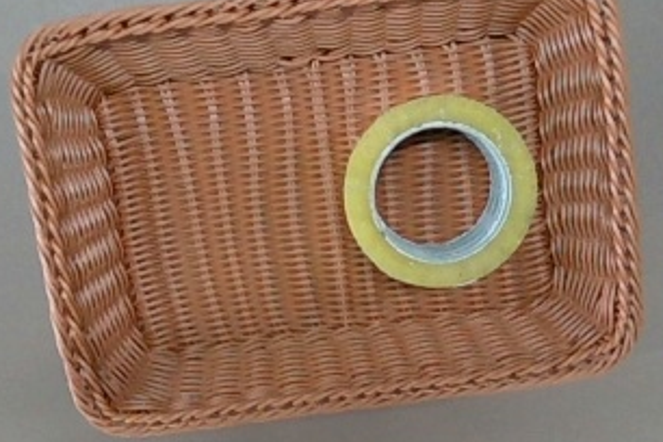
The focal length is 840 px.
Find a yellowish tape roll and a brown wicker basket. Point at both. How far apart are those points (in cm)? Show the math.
Yellowish tape roll: at (440, 265), depth ≈ 49.4 cm
Brown wicker basket: at (189, 133), depth ≈ 53.0 cm
Difference in the image plane ≈ 17.3 cm
Depth difference = 53.0 - 49.4 = 3.6 cm
Total distance = √(difference in the image plane² + depth difference²) = √(17.3² + 3.6²) = 17.7 cm
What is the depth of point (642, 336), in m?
0.56
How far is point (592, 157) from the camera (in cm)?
49.5
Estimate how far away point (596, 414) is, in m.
0.57
